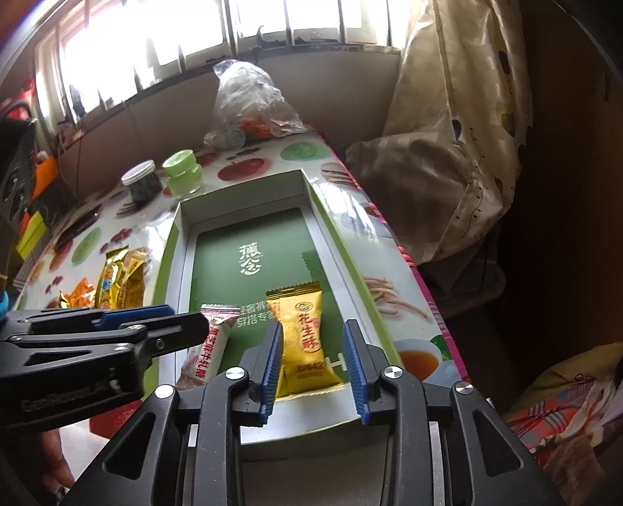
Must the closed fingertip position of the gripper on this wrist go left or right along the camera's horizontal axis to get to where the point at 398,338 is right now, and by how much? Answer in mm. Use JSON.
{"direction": "right", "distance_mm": 59}

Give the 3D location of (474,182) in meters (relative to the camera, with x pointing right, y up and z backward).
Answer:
(0.352, 0.177, -0.403)

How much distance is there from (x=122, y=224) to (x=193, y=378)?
335mm

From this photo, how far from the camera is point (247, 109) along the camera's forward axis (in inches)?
15.10

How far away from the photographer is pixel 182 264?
213mm

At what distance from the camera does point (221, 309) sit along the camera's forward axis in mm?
164

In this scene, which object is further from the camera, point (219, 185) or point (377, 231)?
point (219, 185)

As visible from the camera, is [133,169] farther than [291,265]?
Yes

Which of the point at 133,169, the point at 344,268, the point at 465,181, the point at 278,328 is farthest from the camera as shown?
the point at 465,181

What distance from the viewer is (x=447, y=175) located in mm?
440

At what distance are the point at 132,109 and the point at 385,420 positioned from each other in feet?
2.556

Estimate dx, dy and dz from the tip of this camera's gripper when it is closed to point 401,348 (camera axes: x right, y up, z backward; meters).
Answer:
(0.059, -0.019, -0.015)

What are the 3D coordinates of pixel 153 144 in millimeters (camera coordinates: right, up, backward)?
(-433, 330, -493)

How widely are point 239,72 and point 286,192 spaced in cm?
31.2

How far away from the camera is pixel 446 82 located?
320mm

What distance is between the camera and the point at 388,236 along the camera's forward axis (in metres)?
0.219

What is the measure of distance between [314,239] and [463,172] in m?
0.426

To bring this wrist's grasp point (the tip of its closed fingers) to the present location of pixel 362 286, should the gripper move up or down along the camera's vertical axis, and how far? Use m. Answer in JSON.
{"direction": "up", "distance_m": 0.024}

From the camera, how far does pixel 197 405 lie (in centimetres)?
6.3

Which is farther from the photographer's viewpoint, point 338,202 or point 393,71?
point 393,71

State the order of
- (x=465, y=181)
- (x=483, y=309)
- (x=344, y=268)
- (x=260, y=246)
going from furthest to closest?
(x=483, y=309) → (x=465, y=181) → (x=260, y=246) → (x=344, y=268)

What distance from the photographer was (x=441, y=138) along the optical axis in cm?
42.5

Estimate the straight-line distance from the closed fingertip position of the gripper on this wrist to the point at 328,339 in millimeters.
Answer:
29

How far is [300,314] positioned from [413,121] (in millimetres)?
608

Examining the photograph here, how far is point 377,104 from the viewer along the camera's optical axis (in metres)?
0.532

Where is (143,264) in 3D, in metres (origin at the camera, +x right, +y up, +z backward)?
(-0.146, 0.001, -0.172)

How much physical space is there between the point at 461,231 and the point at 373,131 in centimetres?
37.2
